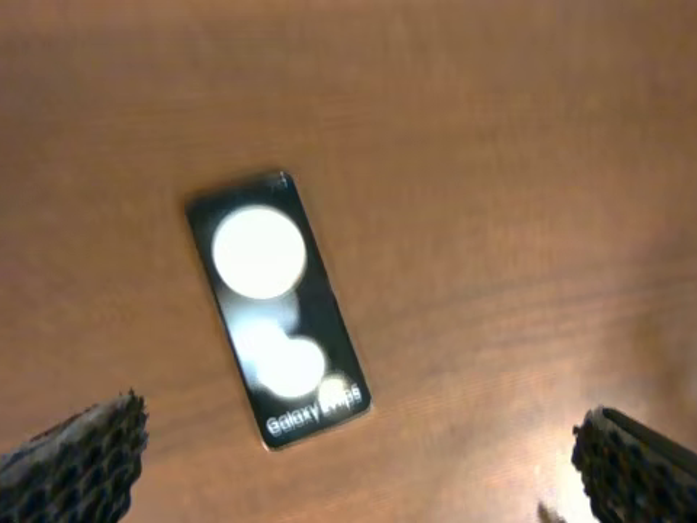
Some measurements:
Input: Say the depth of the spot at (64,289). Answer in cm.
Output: approx. 28.7 centimeters
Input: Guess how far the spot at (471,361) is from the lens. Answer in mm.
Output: approx. 316 millimeters
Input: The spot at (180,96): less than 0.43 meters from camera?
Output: yes
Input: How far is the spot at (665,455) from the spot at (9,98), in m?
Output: approx. 0.370 meters
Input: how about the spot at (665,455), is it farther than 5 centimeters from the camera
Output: yes
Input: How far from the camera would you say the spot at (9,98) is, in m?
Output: approx. 0.300 meters
